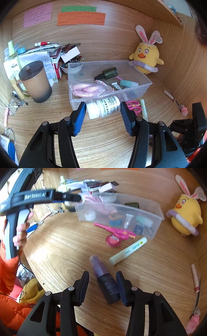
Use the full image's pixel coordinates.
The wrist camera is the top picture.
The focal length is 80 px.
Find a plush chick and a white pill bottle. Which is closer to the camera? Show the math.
Plush chick: pixel (146, 57), depth ≈ 34.1 cm
White pill bottle: pixel (107, 108), depth ≈ 11.1 cm
Compare the depths: 11.1 < 34.1
Closer: white pill bottle
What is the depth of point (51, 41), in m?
0.259
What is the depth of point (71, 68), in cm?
27.2
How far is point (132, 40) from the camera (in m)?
0.392
